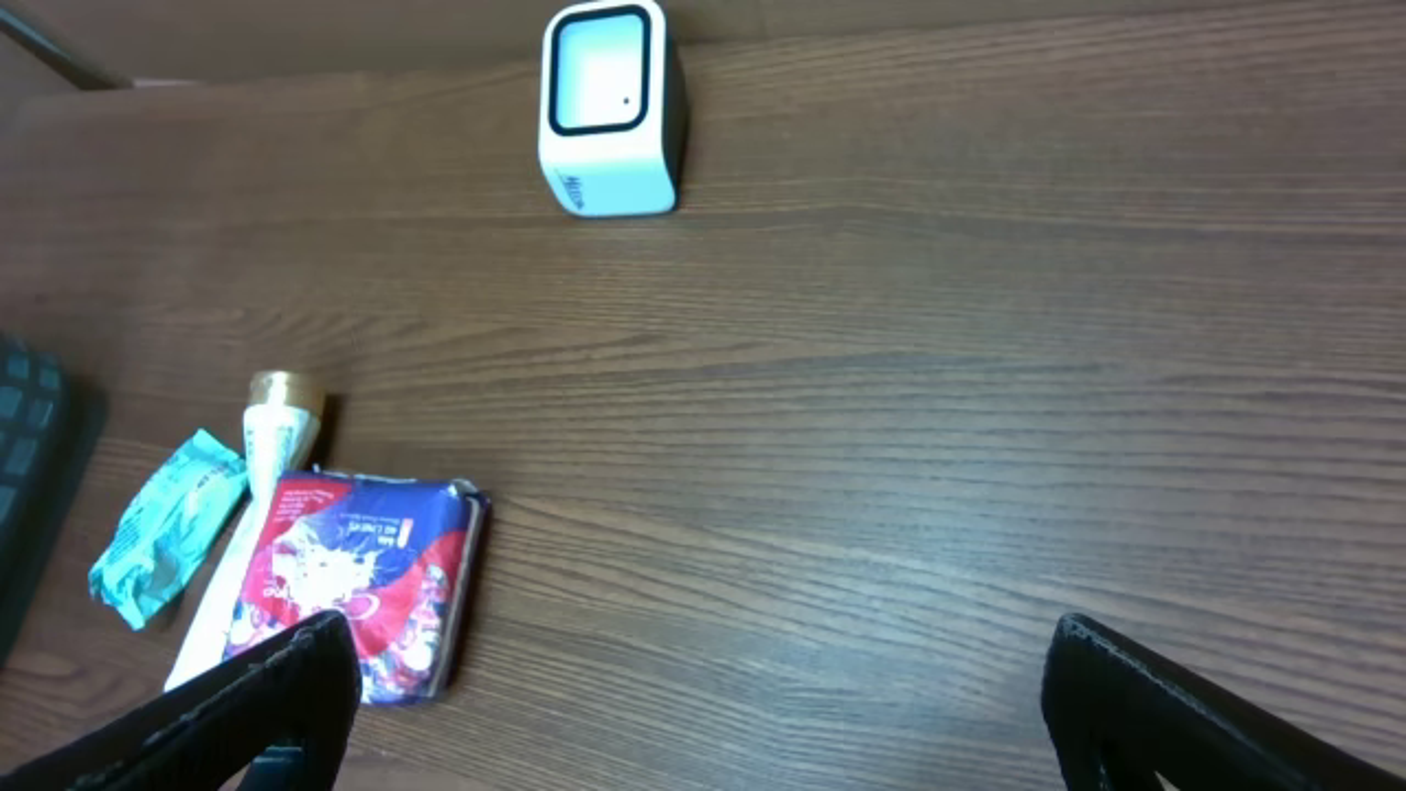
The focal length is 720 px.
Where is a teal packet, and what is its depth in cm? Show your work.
Position in the image: (183, 504)
Endpoints: (130, 503), (205, 553)
Size in pixels = √((205 - 130)² + (553 - 503)²) = 90 px
Physical size ≈ 6.5 cm
Distance = focal length · physical size / size in pixels = 720 · 6.5 / 90 = 52.0 cm
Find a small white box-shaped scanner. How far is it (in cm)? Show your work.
Position in the image: (611, 128)
Endpoints: (541, 108), (686, 108)
Size in pixels = 686 - 541 = 145 px
Physical size ≈ 10.0 cm
Distance = focal length · physical size / size in pixels = 720 · 10.0 / 145 = 49.7 cm
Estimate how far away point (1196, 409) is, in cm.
36.9
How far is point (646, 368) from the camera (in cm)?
46.7
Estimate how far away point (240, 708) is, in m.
0.07
